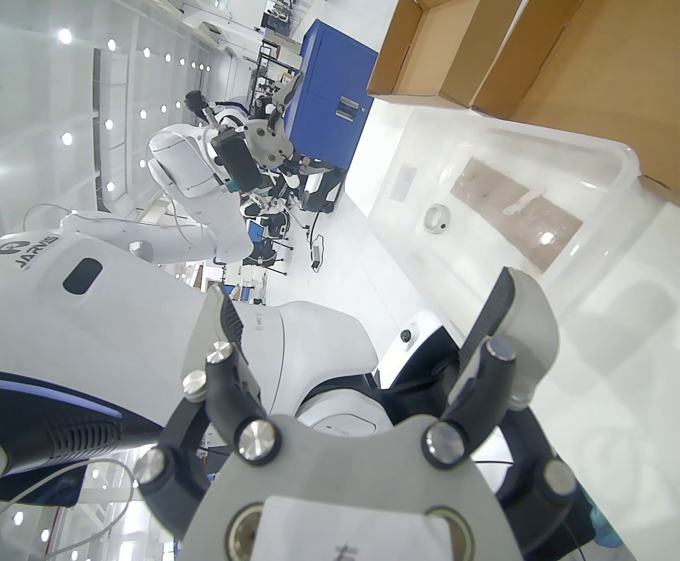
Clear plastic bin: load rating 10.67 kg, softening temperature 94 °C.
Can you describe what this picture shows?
A grey two-fingered gripper is in front of a white robot, beside a white table with a clear plastic bin and open cardboard boxes, in a large bright room with a blue cabinet and another robot arm in the background.
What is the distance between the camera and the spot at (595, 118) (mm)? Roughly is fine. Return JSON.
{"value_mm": 244}
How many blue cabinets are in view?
There is one blue cabinet.
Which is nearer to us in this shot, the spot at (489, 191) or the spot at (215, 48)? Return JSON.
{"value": "spot at (489, 191)"}
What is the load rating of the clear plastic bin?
The clear plastic bin's load rating is 10.67 kg.
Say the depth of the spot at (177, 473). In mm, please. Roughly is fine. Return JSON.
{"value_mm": 61}
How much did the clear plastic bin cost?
I can't tell what the bin cost from a photo.
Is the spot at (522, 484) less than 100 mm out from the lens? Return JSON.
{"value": true}
